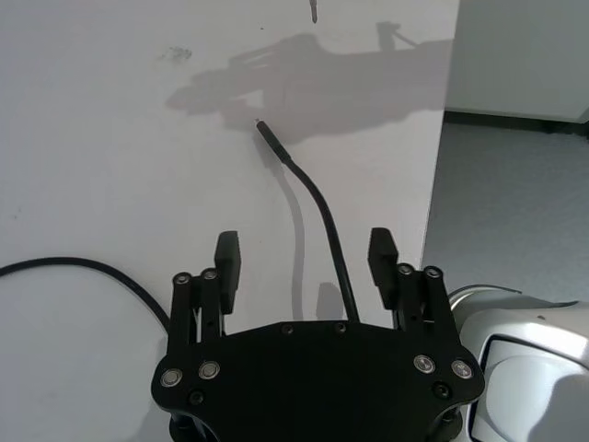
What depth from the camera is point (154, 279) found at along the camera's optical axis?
8.44 inches

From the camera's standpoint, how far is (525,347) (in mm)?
545

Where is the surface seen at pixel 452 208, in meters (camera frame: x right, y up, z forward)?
(0.469, 0.050, 1.079)

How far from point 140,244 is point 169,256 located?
0.85 inches

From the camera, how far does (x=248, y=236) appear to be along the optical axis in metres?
0.220

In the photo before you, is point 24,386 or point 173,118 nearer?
point 24,386

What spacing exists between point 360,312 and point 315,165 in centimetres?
9.6

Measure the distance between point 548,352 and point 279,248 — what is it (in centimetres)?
53.3

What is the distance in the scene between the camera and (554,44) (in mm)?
859

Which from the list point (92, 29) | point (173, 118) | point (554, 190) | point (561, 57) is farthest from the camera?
point (554, 190)

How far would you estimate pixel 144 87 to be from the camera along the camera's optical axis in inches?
10.70

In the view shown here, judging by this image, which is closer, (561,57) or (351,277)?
(351,277)

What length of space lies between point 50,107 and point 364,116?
23.6 cm

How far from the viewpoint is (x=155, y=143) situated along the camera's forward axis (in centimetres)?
25.2

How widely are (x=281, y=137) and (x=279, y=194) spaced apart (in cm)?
4.3

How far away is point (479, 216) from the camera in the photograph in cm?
106.1

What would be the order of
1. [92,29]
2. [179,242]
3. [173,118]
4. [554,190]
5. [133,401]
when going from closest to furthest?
[133,401], [179,242], [173,118], [92,29], [554,190]

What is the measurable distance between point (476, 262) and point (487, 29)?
1.952 ft

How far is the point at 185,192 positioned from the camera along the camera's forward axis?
235 mm

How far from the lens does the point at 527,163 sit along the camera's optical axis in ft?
3.636

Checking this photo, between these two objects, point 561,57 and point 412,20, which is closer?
point 412,20

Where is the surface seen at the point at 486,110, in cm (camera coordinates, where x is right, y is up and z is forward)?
(58.8, 35.1, 110.7)

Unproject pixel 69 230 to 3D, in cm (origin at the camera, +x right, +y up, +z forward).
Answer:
(-14.5, -0.4, 23.2)
